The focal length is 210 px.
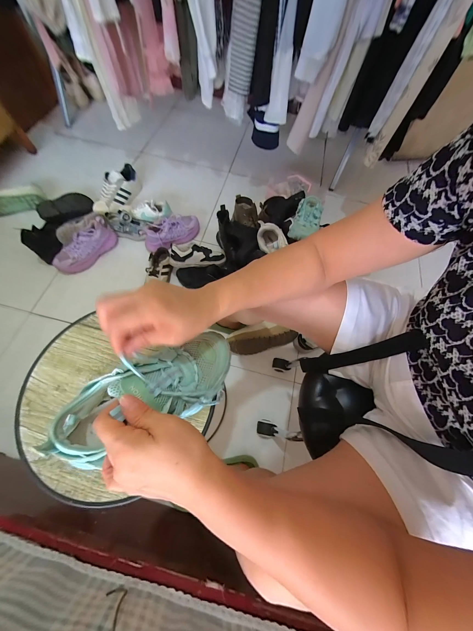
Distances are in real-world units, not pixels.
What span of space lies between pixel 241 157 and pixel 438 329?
1.23 metres

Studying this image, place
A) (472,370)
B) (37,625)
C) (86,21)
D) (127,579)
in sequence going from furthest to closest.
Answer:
(86,21) > (127,579) > (37,625) > (472,370)

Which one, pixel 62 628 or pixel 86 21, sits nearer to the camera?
pixel 62 628

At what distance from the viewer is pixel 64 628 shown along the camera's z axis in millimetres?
261

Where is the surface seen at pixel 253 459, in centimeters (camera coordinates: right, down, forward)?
(5.1, 43.1, 64.0)

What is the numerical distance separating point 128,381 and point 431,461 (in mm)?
406

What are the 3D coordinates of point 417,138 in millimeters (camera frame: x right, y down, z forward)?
(899, -880, 1063)

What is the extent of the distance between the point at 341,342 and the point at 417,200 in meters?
0.25

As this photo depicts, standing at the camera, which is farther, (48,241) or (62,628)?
(48,241)

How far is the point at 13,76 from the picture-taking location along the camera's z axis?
0.98 metres

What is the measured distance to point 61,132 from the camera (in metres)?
1.27

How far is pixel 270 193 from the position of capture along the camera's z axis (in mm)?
1018

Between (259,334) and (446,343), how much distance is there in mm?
504

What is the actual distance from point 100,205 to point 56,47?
0.56 m

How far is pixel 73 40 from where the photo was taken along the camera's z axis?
0.79 metres

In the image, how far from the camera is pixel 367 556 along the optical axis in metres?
0.19

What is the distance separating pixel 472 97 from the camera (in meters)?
0.93

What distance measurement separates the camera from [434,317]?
0.777 feet

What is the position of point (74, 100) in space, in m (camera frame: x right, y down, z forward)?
(-0.967, -1.282, 1.278)

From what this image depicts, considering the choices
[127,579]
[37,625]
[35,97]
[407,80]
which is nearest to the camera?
[37,625]

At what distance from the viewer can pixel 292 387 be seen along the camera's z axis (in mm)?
742

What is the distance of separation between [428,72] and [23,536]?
4.534 feet

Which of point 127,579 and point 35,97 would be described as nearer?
point 127,579
